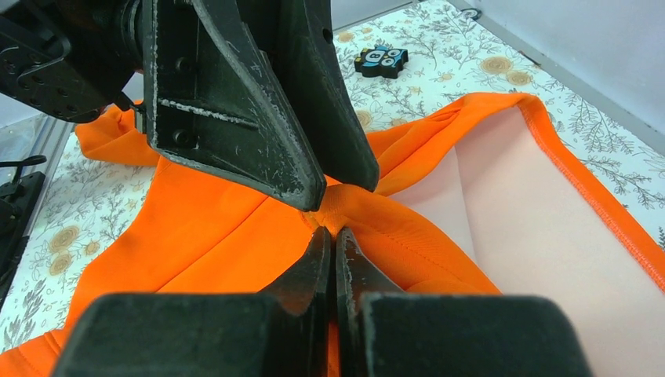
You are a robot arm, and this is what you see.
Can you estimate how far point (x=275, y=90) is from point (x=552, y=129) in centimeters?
approx. 33.1 centimeters
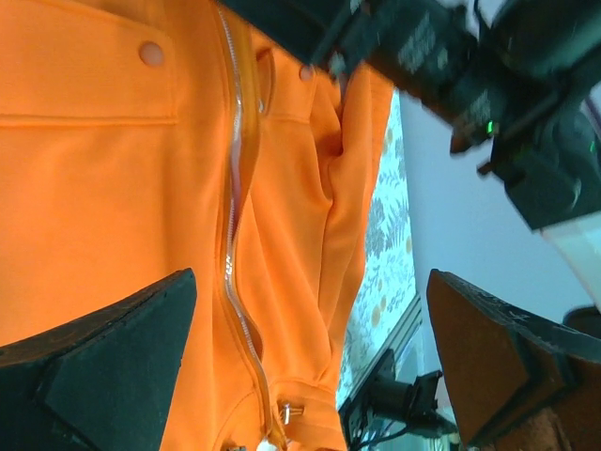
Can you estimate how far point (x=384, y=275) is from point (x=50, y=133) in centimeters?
approx. 58.7 centimeters
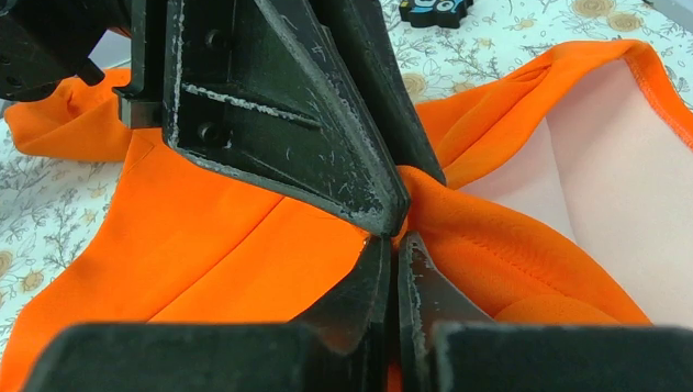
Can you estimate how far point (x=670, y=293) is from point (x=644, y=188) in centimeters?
approx. 7.7 centimeters
